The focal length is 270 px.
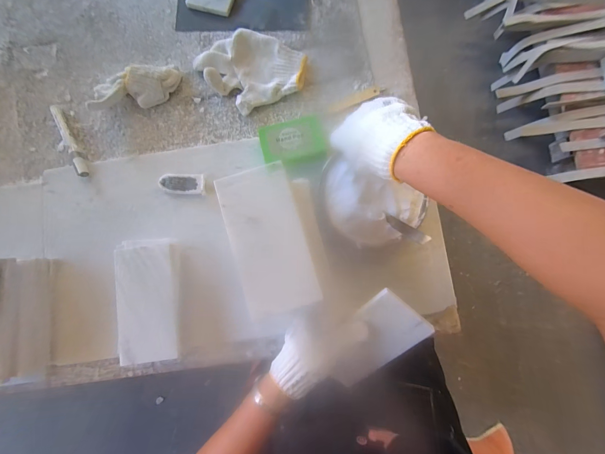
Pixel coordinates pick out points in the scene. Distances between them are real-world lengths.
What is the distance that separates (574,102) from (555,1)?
42.7 cm

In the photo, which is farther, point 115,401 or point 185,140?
point 115,401

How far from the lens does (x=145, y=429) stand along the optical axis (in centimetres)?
110.9

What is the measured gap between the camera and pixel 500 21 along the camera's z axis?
3.830 ft

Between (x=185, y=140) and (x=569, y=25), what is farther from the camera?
(x=569, y=25)

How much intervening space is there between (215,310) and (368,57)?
480 millimetres

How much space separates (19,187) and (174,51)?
33.3cm

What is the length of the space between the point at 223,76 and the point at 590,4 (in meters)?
1.57

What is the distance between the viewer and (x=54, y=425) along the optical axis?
1081 millimetres

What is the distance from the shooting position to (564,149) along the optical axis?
1.08m

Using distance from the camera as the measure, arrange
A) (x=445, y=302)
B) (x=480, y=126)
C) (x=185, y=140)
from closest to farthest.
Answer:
(x=445, y=302), (x=185, y=140), (x=480, y=126)

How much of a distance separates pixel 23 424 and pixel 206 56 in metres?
1.48

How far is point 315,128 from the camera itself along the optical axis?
40.6cm

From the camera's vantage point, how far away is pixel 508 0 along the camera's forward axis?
1.10 metres

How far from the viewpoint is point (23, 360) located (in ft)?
1.19

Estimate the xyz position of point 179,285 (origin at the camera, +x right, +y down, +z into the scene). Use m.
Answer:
(-0.172, 0.083, 0.388)

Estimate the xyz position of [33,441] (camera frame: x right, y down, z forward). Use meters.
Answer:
(-1.036, 0.827, 1.073)

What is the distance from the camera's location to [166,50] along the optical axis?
1.559ft

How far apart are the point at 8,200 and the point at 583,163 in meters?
1.74

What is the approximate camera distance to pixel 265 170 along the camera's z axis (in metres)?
0.30

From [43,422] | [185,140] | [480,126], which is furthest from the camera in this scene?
[480,126]

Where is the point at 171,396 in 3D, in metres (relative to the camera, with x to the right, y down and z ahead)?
(-0.531, 0.690, 1.121)

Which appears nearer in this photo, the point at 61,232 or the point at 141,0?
the point at 61,232
